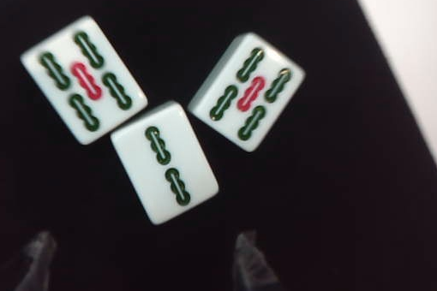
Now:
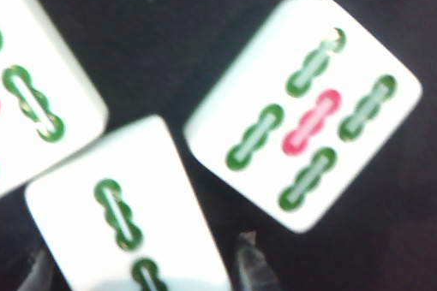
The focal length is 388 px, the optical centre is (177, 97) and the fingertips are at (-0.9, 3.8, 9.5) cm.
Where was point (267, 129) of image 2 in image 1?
[229, 98]
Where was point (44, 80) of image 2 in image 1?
[122, 80]
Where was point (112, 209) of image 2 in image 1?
[154, 142]
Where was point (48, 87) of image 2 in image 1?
[124, 83]
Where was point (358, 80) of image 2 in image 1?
[272, 71]
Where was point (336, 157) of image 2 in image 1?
[265, 111]
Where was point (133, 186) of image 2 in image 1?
[164, 129]
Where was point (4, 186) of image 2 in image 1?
[102, 132]
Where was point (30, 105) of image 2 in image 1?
[115, 92]
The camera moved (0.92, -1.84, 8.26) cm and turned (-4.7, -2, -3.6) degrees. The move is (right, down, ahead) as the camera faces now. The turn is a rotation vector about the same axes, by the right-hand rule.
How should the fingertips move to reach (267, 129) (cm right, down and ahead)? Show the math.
In image 1: (229, 98)
Lens distortion: small
Corrected for the turn = (229, 98) rotated by (4.7, 2, 3.6) degrees = (244, 70)
Shift in y = 70 − 129 = -59 px
Pixels from centre = 70 − 97 = -27 px
Depth = (focal length × move down − pixels from centre × move ahead) ÷ shift = (388 × (-1.84) − (-27) × 8.26) ÷ (-59) = (-713.92 − (-223.02)) ÷ (-59) = -490.9 ÷ (-59) = 8.3 cm
Right of the camera = (x − centre x) × depth ÷ focal length = (267 − 177) × 8.3 ÷ 388 = 1.9 cm
Down from the camera = (y − centre y) × depth ÷ focal length = (129 − 97) × 8.3 ÷ 388 = 0.7 cm
Offset = (right, down, depth) − fingertips = (1.9, 0.7, 8.3) − (-0.9, 3.8, 9.5) = (2.8, -3.1, -1.2) cm
Would closing now pinch that exact spot? no
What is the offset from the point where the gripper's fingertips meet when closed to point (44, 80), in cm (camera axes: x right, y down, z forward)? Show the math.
In image 1: (122, 80)
Lens distortion: small
Corrected for the turn = (122, 80) rotated by (4.7, 2, 3.6) degrees = (138, 45)
Shift in x = 138 − 44 = 94 px
Pixels from centre = 138 − 177 = -39 px
Depth = (focal length × move right − pixels from centre × move ahead) ÷ shift = (388 × 0.92 − (-39) × 8.26) ÷ 94 = (356.96 − (-322.14)) ÷ 94 = 679.1 ÷ 94 = 7.2 cm
Right of the camera = (x − centre x) × depth ÷ focal length = (44 − 177) × 7.2 ÷ 388 = -2.5 cm
Down from the camera = (y − centre y) × depth ÷ focal length = (80 − 97) × 7.2 ÷ 388 = -0.3 cm
Offset = (right, down, depth) − fingertips = (-2.5, -0.3, 7.2) − (-0.9, 3.8, 9.5) = (-1.6, -4.1, -2.3) cm
Would closing now pinch that exact spot? no
